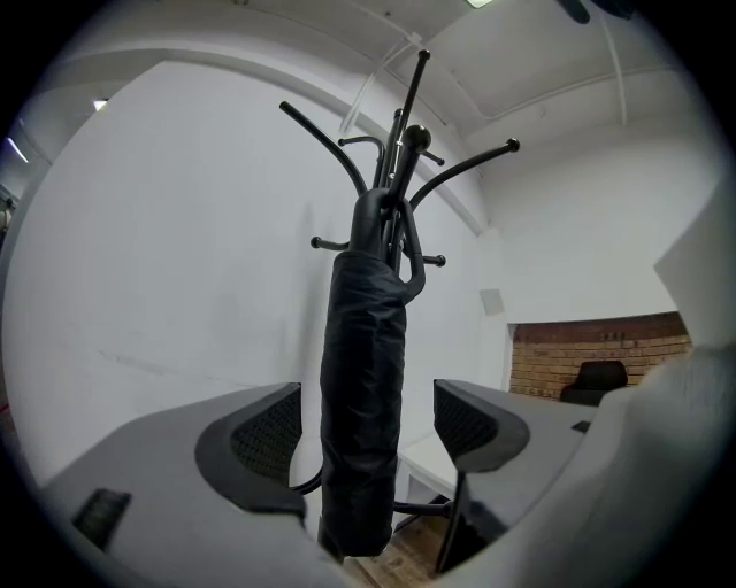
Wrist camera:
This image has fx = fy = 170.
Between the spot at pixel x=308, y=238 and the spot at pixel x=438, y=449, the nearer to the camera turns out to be the spot at pixel x=308, y=238.
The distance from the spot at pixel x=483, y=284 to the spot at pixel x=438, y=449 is 1.20 m.
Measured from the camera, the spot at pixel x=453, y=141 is 1.32 m away.
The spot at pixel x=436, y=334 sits 0.81 m from the camera.
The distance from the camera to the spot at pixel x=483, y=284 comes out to 1.23 m.
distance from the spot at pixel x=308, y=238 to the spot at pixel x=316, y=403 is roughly 0.48 m
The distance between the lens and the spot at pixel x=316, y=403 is 0.43 m.
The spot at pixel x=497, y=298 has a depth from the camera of 1.18 m.
